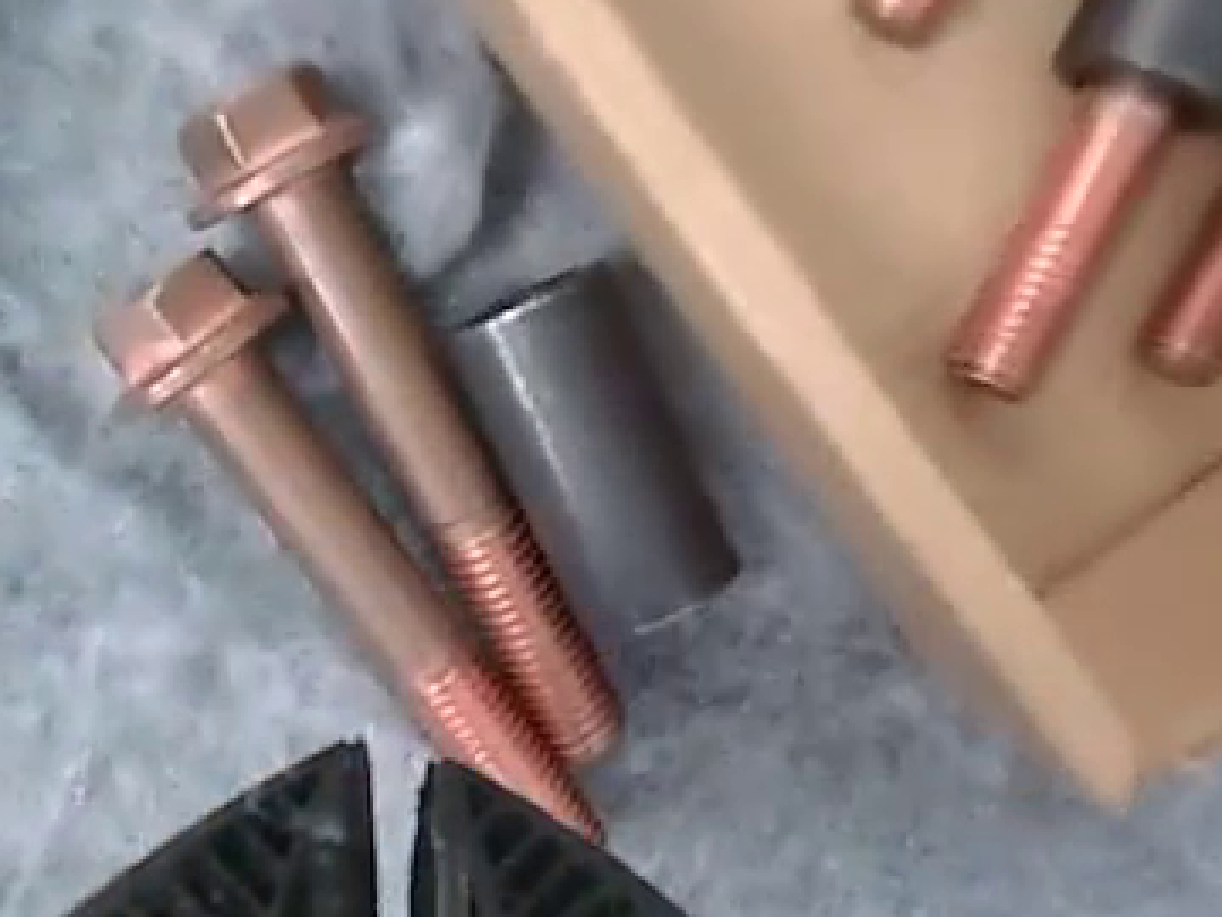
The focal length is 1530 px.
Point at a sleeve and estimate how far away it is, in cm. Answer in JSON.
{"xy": [595, 466], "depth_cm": 15.2}
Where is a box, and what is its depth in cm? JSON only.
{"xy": [765, 276], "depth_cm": 12.1}
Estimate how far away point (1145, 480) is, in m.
0.168
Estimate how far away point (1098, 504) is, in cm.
16.9
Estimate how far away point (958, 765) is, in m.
0.176
